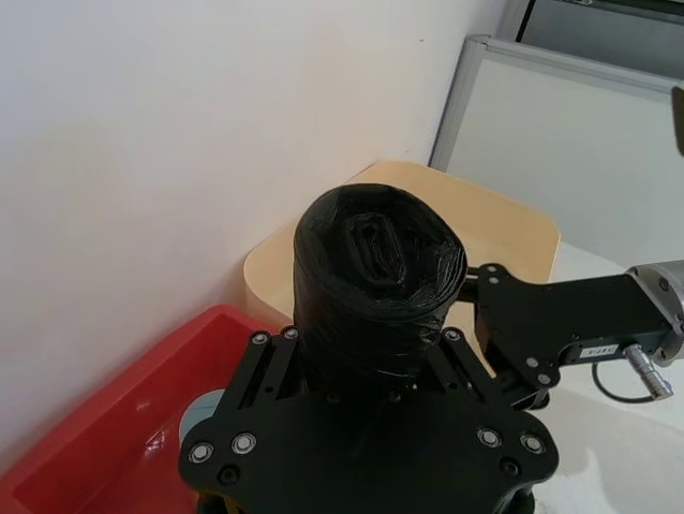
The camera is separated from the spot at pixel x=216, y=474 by 9.5 centimeters.
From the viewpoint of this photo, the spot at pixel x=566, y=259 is 77.7 centimeters away.
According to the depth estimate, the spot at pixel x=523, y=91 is 79.3 centimeters from the camera.
